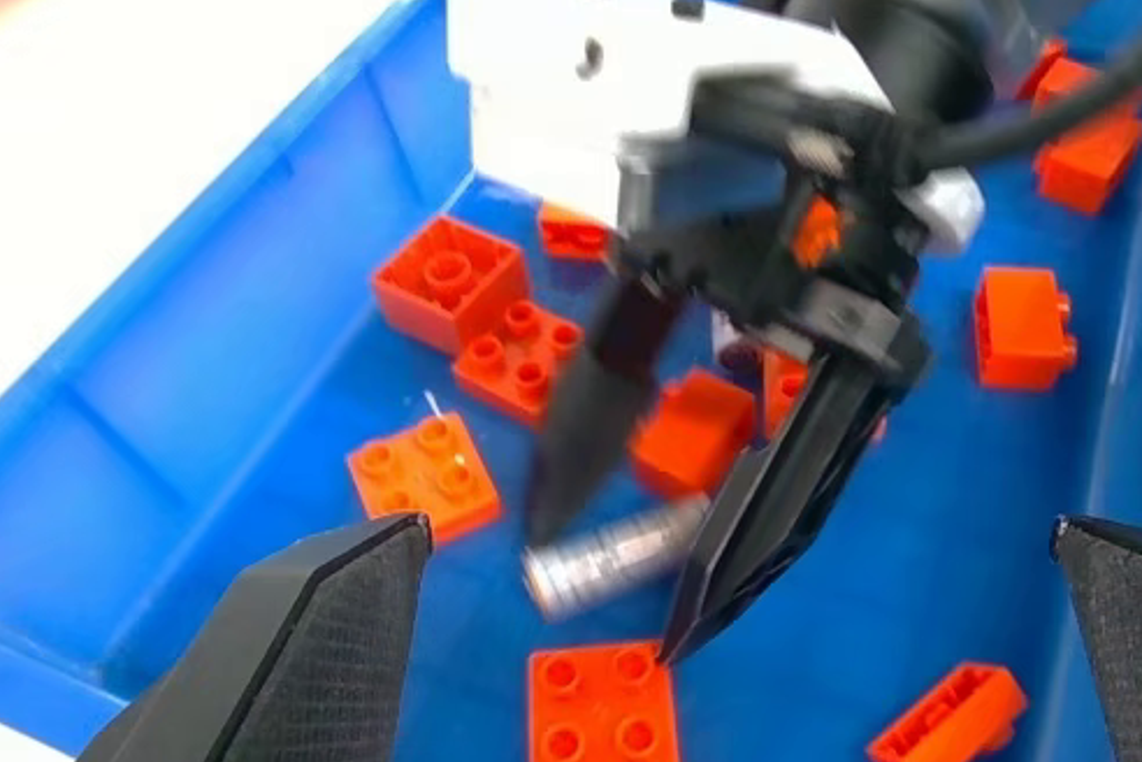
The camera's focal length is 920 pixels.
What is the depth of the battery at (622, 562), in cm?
22.6
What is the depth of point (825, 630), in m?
0.213
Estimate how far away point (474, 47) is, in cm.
14.2
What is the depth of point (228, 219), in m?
0.220
